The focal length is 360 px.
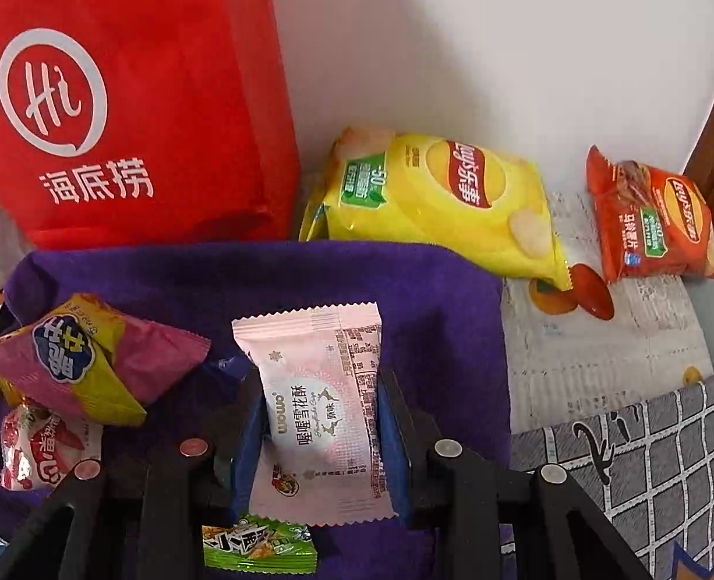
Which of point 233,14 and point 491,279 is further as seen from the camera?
point 491,279

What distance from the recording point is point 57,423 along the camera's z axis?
0.14m

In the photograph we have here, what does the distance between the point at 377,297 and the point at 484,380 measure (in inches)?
3.09

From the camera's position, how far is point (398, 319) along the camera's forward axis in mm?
204

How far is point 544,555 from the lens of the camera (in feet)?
0.16

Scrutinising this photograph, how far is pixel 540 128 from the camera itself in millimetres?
268

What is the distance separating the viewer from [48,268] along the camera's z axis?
20.5cm

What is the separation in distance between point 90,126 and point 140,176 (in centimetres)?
4.2

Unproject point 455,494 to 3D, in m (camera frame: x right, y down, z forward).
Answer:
(0.021, 0.042, 0.064)

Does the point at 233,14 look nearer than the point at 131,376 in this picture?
Yes

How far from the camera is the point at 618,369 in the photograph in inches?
7.91

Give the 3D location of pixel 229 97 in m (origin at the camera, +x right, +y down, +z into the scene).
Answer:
(-0.052, -0.082, 0.130)

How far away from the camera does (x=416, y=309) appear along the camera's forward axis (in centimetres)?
20.3

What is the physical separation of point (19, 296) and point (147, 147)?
0.17m

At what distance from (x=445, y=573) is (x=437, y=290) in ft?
0.54

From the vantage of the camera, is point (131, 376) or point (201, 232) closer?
point (131, 376)

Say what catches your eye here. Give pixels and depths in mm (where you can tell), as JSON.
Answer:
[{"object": "green packet", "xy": [262, 545], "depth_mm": 127}, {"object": "pink-yellow packet", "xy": [81, 359], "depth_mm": 134}, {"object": "orange chip bag", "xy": [652, 223]}, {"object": "red-white packet", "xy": [35, 446], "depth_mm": 126}, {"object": "pale pink snack packet", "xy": [320, 388], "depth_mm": 103}, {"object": "yellow chip bag", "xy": [442, 200], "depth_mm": 220}]

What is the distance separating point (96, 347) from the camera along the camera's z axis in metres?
0.14
